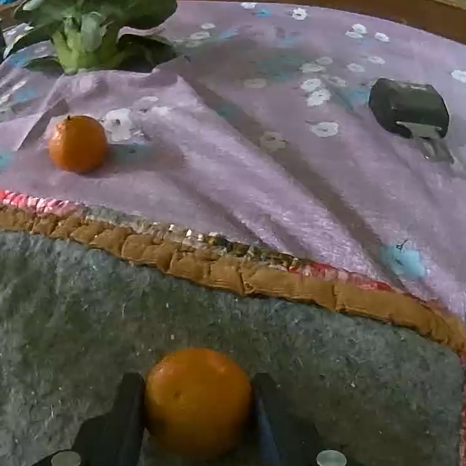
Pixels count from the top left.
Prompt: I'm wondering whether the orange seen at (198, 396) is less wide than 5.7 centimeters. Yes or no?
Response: yes

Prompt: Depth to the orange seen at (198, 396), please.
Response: 10 centimeters

